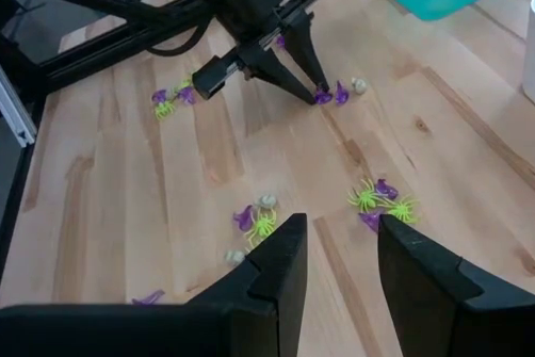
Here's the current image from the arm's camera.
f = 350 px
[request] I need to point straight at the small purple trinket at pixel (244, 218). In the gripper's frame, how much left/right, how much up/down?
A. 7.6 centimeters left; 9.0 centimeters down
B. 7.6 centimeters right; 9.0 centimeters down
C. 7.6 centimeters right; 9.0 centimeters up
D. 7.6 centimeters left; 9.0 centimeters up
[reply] A
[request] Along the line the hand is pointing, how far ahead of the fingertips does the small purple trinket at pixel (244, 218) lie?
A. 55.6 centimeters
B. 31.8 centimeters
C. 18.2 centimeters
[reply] C
